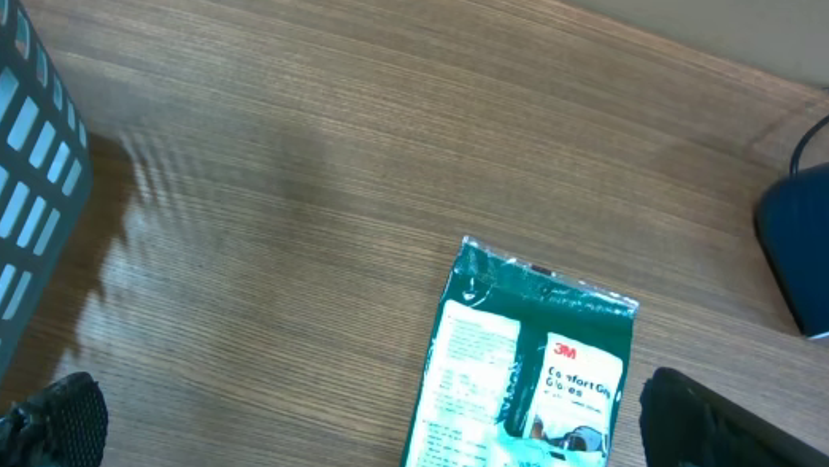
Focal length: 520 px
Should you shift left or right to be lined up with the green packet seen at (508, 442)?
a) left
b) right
b
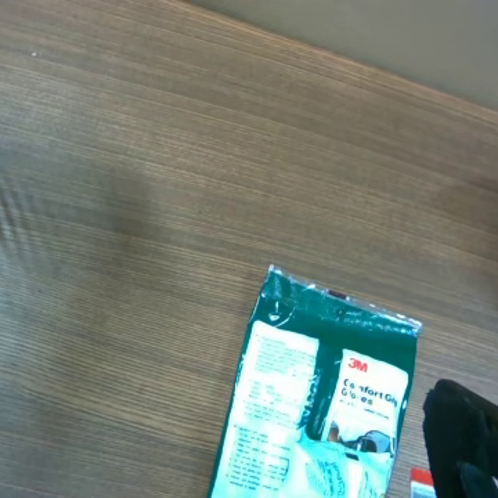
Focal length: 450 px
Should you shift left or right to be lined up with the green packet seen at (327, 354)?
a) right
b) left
a
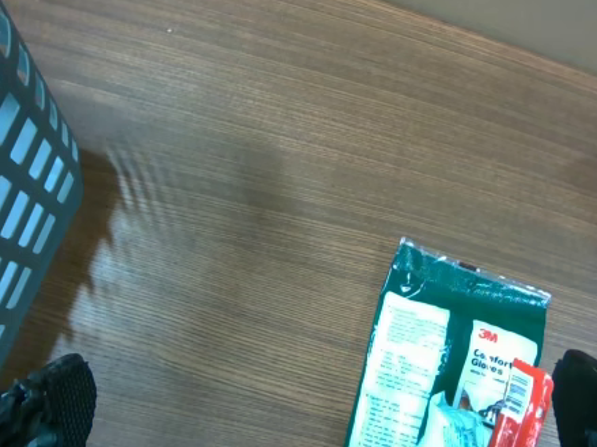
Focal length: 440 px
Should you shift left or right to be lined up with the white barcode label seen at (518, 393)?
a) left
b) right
b
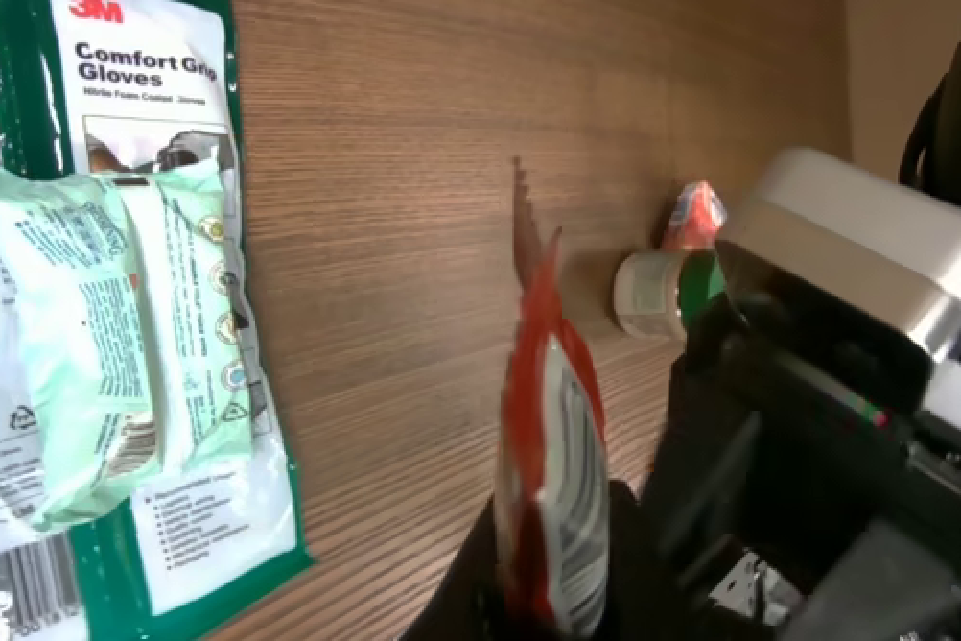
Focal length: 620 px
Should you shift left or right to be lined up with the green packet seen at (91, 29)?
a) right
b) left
b
